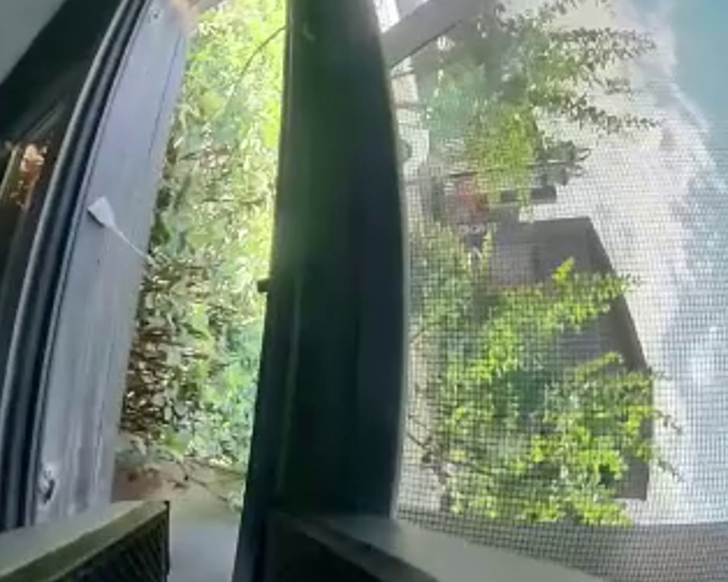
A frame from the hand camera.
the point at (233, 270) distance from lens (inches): 22.5
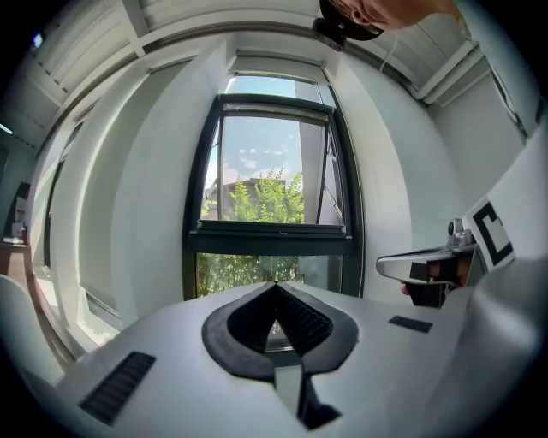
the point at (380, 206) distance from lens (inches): 17.4
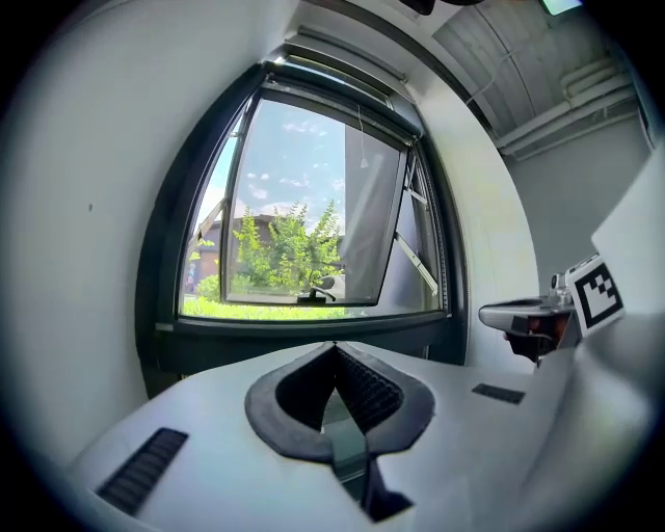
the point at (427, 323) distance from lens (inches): 15.2
